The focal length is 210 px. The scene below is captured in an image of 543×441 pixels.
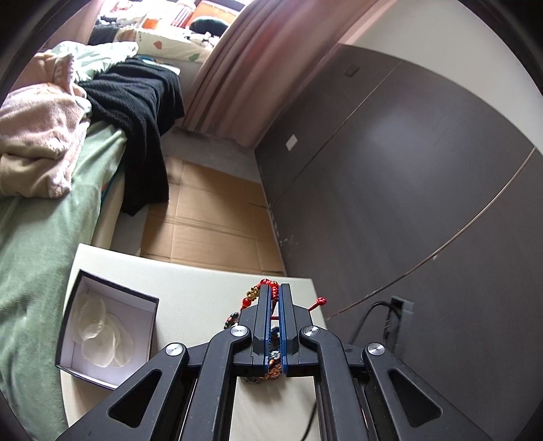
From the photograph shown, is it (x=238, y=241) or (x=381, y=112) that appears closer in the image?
(x=381, y=112)

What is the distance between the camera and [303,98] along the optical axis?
1203 millimetres

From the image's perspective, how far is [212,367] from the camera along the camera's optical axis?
0.055 meters

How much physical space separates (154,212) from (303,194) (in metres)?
0.730

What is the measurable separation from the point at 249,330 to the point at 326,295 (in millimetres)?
798

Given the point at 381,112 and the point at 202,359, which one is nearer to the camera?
the point at 202,359

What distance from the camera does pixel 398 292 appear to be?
0.566 m

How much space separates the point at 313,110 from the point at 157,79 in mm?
898

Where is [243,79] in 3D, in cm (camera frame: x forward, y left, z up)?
(108.3, 19.7, 103.1)

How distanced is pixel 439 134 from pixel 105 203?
1076 mm

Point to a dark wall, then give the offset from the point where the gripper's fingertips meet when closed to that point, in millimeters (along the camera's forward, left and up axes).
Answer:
(407, 190), offset (468, -461, 191)

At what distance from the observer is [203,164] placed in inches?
47.77

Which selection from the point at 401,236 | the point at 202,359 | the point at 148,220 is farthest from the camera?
the point at 148,220

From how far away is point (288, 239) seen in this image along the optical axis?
1.089 meters

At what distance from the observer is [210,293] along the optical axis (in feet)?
0.983

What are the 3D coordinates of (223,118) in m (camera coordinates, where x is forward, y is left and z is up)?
(1.293, 0.356, 0.840)

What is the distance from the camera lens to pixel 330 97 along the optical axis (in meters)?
0.988

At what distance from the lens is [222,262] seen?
87.6 cm

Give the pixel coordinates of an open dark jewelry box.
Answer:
(105, 329)

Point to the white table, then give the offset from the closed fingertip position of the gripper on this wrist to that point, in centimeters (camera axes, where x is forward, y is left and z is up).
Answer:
(197, 299), offset (15.1, 11.1, -5.7)

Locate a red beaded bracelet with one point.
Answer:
(275, 293)
